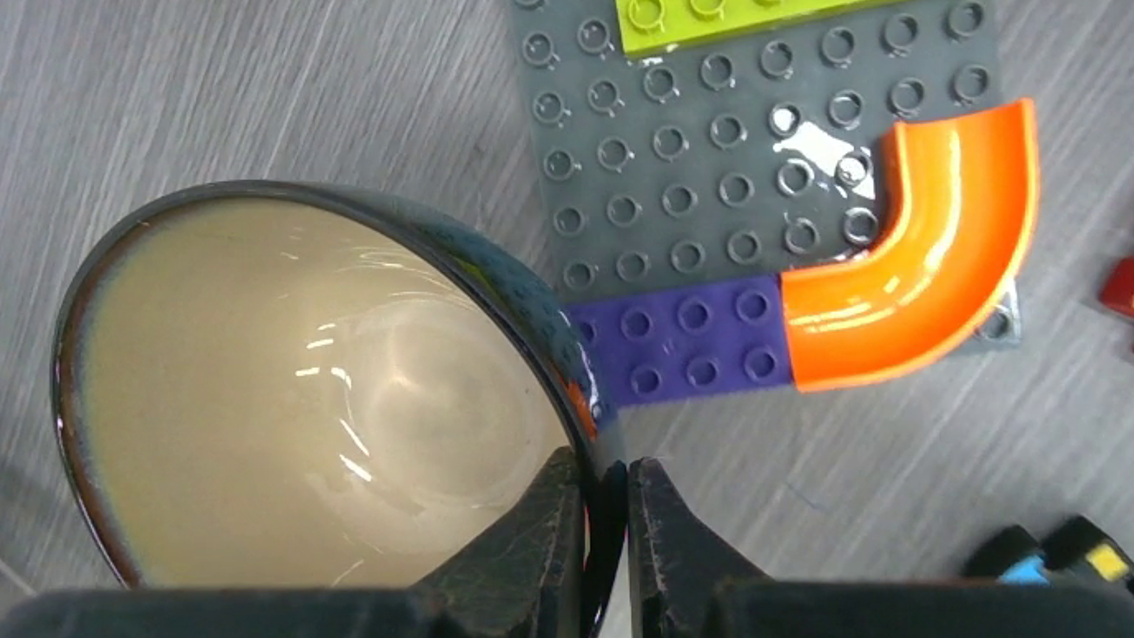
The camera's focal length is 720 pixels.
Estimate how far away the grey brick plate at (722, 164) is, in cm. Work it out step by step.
Actual size ≈ 12.2 cm
Edge pixels: (531, 142), (991, 106)
Size in pixels = √((991 - 531)² + (142 - 106)²) = 461 px
Distance from the camera = focal length × actual size / size in pixels = 720 × 12.2 / 461 = 19.1 cm
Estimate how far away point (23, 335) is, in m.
0.254
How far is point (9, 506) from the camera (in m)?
0.270
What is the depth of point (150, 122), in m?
0.231
